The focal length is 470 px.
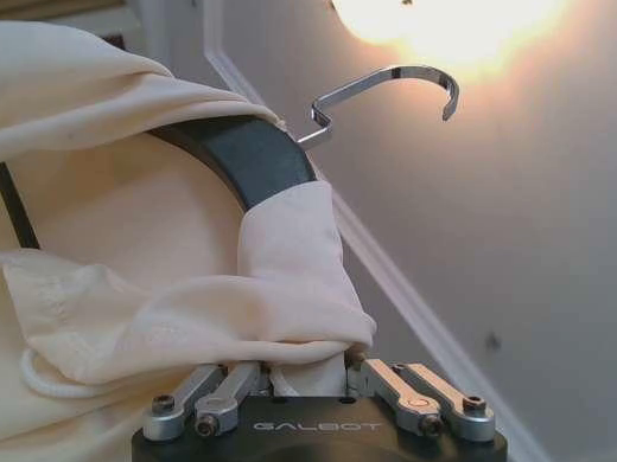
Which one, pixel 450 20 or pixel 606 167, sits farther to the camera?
pixel 450 20

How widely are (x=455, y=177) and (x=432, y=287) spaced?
1.899ft

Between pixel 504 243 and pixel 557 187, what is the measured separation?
0.309 m

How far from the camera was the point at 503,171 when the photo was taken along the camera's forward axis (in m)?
1.687

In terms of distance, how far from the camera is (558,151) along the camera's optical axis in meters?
1.502

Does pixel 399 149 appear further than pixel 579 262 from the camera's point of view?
Yes

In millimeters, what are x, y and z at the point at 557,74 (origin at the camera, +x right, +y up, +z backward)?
(728, 461, -1424)

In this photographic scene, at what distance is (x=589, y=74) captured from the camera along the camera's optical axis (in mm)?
1347

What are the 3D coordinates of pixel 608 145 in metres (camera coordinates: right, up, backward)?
(0.845, 0.242, -1.371)

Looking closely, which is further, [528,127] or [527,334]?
[527,334]

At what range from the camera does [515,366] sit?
6.373ft

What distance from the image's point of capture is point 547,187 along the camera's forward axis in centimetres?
157.6

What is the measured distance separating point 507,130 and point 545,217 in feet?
1.050

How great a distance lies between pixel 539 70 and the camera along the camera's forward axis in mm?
1465

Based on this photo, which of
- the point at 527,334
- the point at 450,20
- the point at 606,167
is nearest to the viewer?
the point at 606,167

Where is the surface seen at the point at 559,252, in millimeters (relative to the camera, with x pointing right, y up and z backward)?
(847, -76, -1619)

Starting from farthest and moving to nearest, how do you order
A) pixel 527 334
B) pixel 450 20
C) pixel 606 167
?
pixel 527 334
pixel 450 20
pixel 606 167

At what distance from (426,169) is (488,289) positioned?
1.808 ft

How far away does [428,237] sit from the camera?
2108mm

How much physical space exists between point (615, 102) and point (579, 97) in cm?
9.7

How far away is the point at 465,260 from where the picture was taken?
197.2 centimetres

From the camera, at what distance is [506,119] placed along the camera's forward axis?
160.9cm

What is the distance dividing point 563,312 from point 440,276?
1.783 ft
